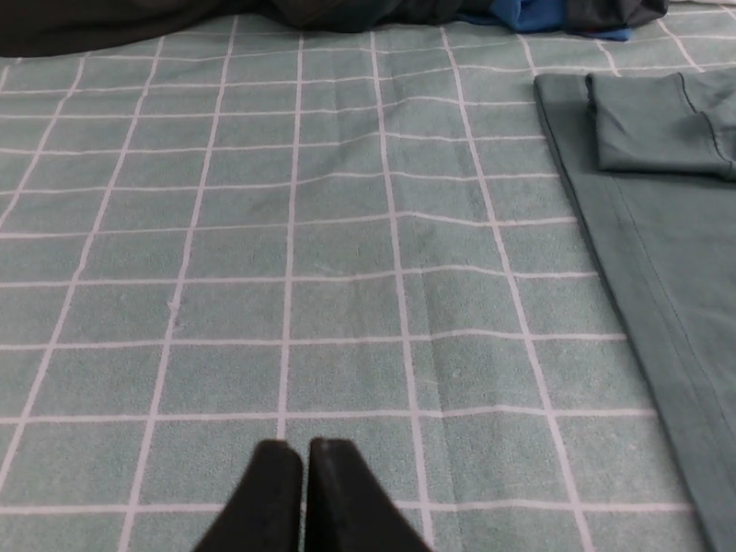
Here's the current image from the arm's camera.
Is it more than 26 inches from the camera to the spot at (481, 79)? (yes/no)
no
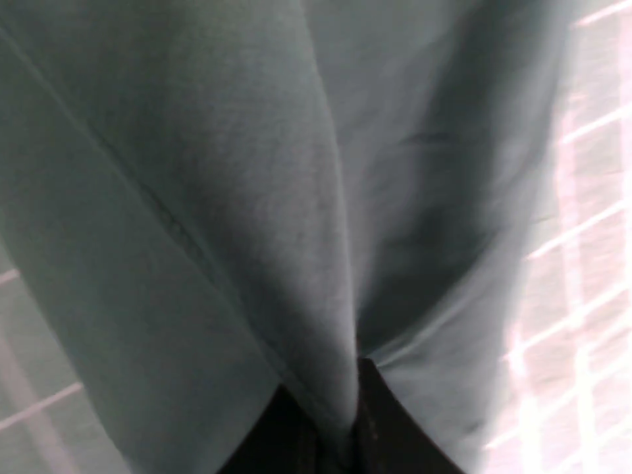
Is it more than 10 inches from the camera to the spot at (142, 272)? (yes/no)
no
